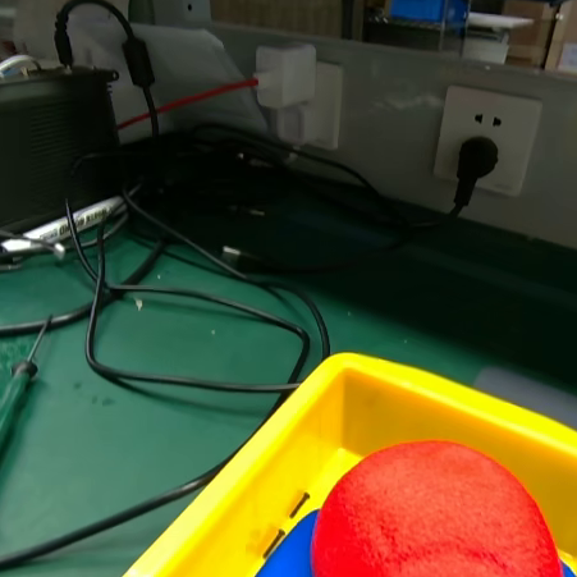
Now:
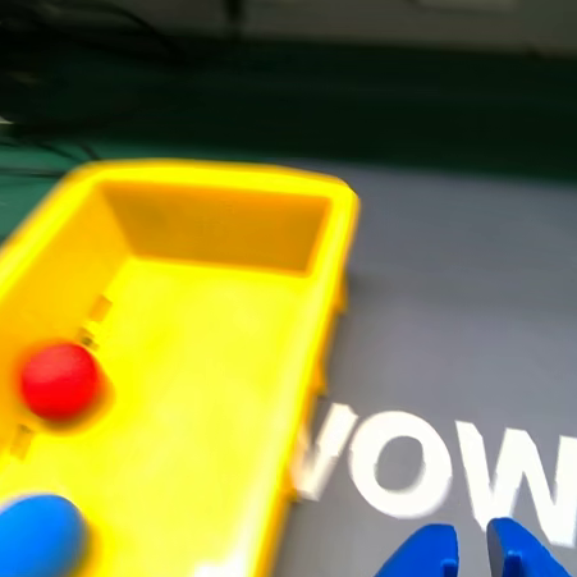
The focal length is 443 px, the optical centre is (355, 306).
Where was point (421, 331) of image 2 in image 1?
out of view
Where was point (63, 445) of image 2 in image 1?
out of view
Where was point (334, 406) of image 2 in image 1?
out of view
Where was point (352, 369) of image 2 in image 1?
out of view
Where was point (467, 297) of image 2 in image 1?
out of view
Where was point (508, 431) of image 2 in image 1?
out of view
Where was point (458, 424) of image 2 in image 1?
out of view
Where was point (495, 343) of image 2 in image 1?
out of view
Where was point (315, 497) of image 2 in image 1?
out of view
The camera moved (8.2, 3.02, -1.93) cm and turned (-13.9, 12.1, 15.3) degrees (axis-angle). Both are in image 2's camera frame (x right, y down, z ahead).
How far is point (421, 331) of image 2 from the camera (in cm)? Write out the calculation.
Match in image 1: out of view, so can't triangulate
Estimated depth: about 24.3 cm
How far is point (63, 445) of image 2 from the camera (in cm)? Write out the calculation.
Match in image 1: out of view, so can't triangulate
Estimated depth: about 21.4 cm
